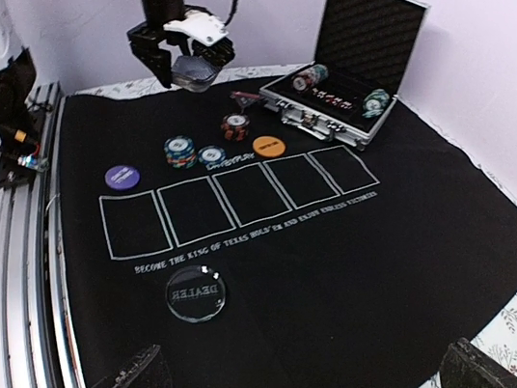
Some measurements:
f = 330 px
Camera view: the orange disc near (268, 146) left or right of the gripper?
It's left for the orange disc near (268, 146).
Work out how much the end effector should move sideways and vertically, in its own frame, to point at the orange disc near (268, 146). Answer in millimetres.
The gripper should go 49 mm left and 53 mm down.
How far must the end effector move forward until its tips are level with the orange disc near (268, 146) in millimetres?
417 mm or so.
